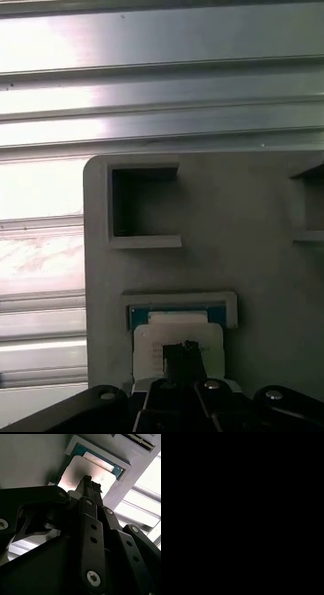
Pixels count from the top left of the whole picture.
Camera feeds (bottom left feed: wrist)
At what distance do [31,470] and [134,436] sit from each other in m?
0.097

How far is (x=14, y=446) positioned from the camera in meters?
0.157

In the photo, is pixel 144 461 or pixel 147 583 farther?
pixel 144 461

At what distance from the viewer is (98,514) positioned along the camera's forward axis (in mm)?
127

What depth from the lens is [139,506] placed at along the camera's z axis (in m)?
0.203

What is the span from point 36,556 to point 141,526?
174 millimetres

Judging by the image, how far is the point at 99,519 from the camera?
0.123m

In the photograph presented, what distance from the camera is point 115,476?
0.160 metres

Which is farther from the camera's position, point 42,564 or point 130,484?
point 130,484

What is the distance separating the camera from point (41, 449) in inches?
6.26

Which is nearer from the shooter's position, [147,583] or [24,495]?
[147,583]

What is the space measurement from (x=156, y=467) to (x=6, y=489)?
0.143 meters

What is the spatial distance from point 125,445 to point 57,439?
2.34 inches

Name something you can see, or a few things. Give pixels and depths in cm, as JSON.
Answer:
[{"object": "cpu", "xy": [106, 478], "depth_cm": 15.9}, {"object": "tray", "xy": [20, 439], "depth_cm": 15.4}]

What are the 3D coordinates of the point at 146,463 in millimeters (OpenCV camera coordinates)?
(61, -47, 166)

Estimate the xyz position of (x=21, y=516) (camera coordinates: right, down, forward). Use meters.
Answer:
(-0.030, 0.001, 0.094)

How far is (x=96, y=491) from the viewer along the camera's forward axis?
0.153 meters

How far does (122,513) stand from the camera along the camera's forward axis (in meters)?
0.208
